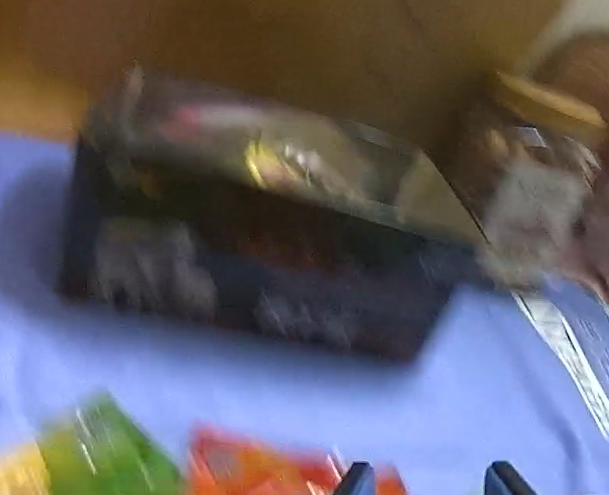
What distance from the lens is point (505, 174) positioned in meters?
0.382

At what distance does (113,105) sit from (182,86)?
0.200 ft

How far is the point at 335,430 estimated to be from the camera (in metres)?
0.248

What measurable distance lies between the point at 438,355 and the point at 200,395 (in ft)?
0.490

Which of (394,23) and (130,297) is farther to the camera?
(394,23)

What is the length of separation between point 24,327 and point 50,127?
0.212 metres

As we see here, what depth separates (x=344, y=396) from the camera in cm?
27.0

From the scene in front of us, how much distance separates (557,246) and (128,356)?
32.0cm

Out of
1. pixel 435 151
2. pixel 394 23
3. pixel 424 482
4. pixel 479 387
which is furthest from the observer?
pixel 435 151

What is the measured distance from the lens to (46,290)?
25.9cm

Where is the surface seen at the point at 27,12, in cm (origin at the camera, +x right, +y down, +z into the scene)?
(-20.3, -17.0, 35.4)

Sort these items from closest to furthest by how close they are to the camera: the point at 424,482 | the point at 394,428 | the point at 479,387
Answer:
the point at 424,482, the point at 394,428, the point at 479,387

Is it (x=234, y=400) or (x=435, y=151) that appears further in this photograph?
(x=435, y=151)

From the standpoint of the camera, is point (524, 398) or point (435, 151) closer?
point (524, 398)

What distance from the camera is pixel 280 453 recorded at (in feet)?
0.727

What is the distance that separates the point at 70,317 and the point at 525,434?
9.44 inches

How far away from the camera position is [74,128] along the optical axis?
1.315ft

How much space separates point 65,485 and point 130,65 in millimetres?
305

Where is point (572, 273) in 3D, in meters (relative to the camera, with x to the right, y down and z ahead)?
(0.248, 0.020, 0.499)

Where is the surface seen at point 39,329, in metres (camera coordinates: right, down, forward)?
(-0.120, 0.031, 0.237)

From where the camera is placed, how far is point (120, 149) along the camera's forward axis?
0.756ft

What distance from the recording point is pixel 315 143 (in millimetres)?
365

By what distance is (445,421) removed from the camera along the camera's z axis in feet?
0.903
